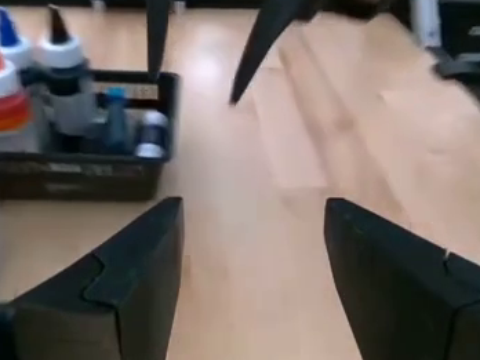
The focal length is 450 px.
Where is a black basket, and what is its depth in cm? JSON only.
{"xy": [33, 175], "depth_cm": 29.8}
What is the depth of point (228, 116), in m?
0.420
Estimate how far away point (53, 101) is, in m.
0.326
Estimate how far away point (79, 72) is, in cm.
32.1
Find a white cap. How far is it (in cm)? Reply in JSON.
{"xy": [61, 55], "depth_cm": 31.0}
